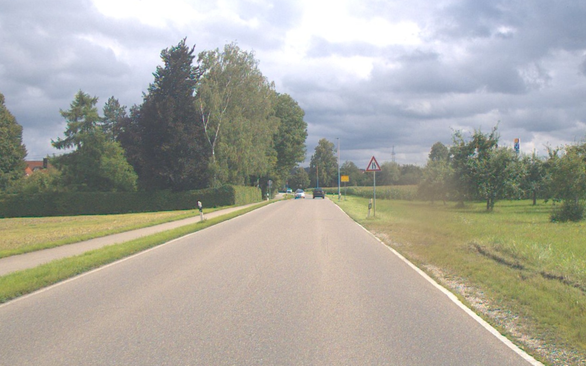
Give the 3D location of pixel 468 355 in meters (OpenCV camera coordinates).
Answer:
(1.63, 1.54, 6.98)

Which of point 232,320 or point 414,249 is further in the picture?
point 414,249

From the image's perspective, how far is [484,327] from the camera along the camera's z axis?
27.4 ft

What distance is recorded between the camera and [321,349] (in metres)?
7.21

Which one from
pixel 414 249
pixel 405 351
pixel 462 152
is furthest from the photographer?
pixel 462 152

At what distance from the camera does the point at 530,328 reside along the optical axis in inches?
334

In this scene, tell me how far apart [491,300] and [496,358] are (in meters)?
3.90

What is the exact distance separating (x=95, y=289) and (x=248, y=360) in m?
5.88

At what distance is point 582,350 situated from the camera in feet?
24.2

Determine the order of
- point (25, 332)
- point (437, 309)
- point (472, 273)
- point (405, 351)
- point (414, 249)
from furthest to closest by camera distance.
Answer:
point (414, 249) → point (472, 273) → point (437, 309) → point (25, 332) → point (405, 351)

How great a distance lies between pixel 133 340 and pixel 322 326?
203cm

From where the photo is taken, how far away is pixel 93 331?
8.30 m

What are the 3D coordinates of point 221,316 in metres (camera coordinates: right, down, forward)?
(-0.85, 1.52, 9.10)

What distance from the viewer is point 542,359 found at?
22.9 ft

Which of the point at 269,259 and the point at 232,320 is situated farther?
the point at 269,259

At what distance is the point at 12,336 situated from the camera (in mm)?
8488

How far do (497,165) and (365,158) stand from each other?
970 inches

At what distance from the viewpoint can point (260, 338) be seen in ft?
25.9

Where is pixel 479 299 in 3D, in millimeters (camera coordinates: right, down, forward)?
(2724, 1612, 10897)

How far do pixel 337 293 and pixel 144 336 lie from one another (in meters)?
3.68

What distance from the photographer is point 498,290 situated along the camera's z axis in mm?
11530

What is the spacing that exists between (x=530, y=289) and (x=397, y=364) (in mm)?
5473

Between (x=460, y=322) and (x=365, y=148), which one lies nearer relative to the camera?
(x=460, y=322)
